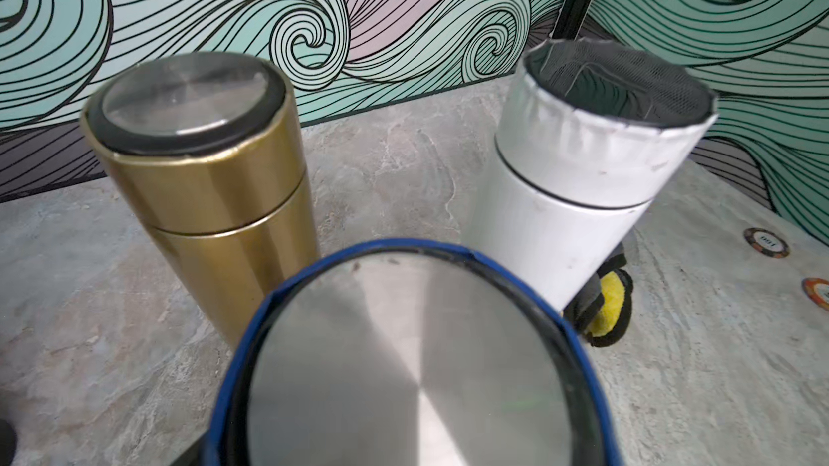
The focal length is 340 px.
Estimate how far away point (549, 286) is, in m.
0.149
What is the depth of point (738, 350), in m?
0.300
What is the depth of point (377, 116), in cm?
50.5
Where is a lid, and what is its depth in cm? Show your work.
Pixel: (191, 103)
Endpoints: (92, 105), (282, 102)
Size in pixels = √((282 - 92)² + (105 - 102)²) = 190 px
True size ≈ 5.6 cm
Distance from the camera = focal length · true size / size in pixels = 340 · 5.6 / 190 = 10.0 cm
